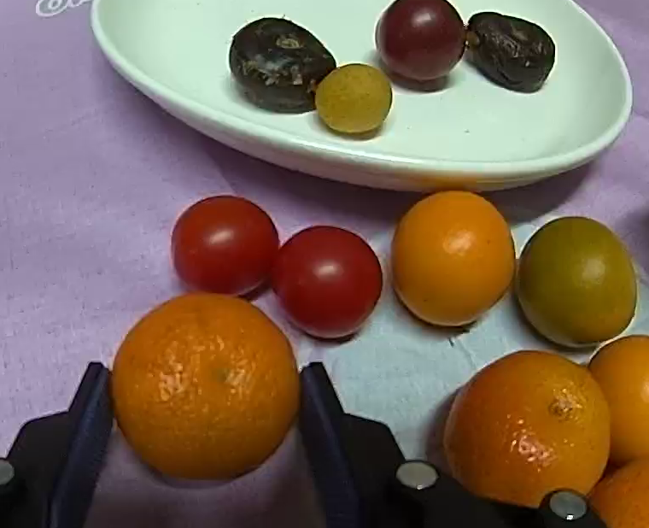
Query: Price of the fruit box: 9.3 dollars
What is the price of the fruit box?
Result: The fruit box costs 9.3 dollars.
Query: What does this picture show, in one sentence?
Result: It shows a gripper holding an orange citrus fruit among other small fruits on a cloth, with a white dish of fruit behind them.
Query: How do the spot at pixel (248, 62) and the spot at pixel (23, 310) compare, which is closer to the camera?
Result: spot at pixel (23, 310)
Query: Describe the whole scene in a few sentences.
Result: A dark two-jawed gripper is closed around an orange citrus fruit on a light purple and pale cloth. Nearby are two red tomato-like fruits, a smooth orange fruit, a greenish-brown round fruit and more orange fruits. Behind them, a white dish holds two dark wrinkled fruits, a dark red round fruit and a small yellowish one.
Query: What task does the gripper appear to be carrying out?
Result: It seems to be picking up or placing an orange citrus fruit.
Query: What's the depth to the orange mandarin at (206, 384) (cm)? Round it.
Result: 10
